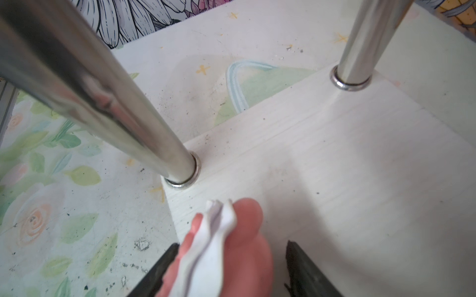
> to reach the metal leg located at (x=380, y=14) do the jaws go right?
Yes.
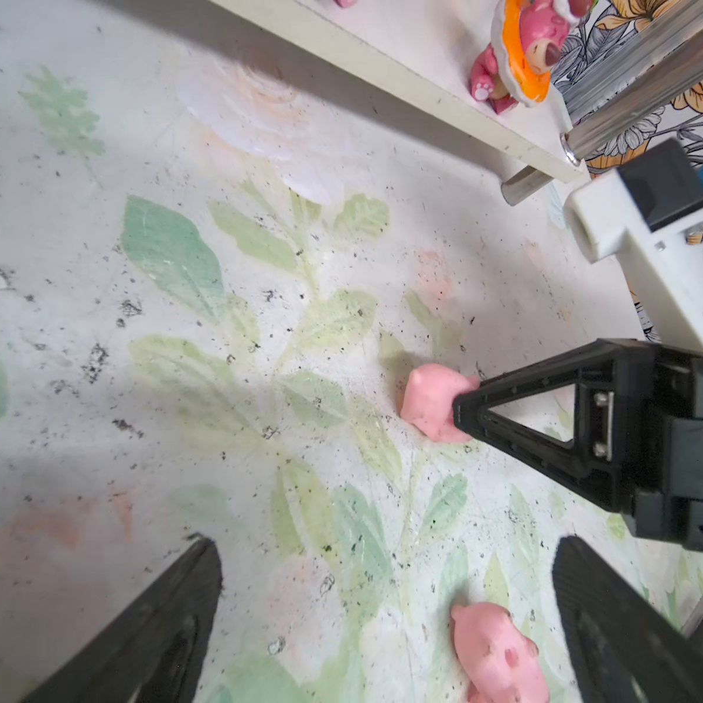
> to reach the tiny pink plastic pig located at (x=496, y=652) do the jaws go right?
Yes.
